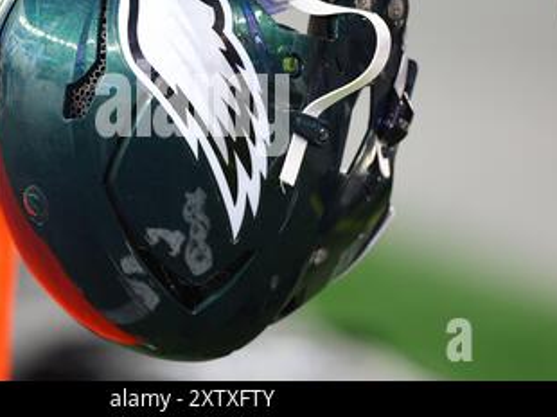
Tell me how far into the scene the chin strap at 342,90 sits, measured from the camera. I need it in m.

1.33

